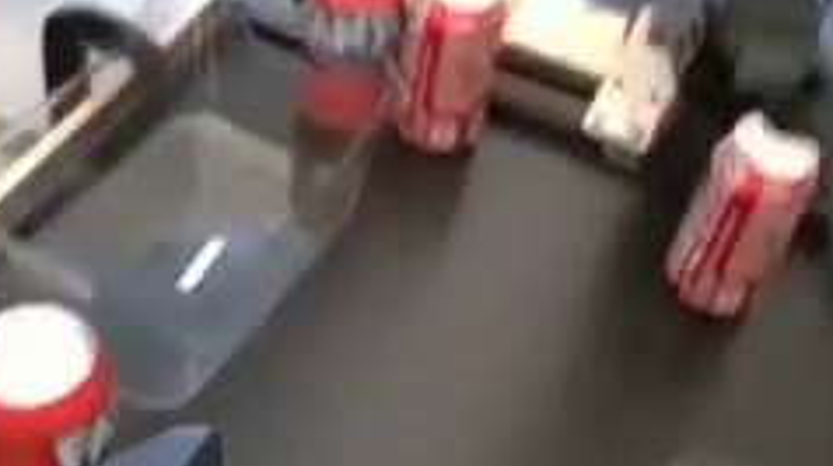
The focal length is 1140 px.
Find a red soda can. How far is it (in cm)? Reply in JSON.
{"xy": [754, 194], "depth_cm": 67.9}
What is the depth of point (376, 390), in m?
0.669
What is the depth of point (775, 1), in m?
0.731
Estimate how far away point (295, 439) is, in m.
0.636
